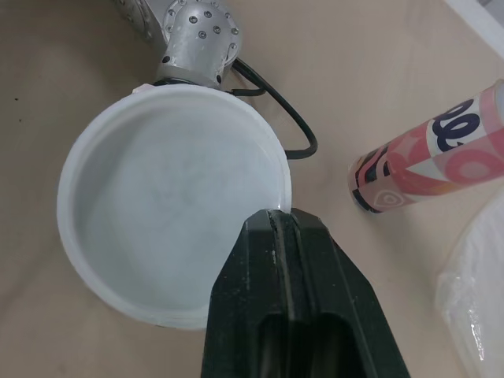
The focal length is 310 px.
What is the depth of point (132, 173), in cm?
10.4
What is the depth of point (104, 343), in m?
0.191
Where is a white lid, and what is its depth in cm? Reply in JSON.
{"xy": [165, 176], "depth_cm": 10.8}
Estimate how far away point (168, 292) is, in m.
0.099
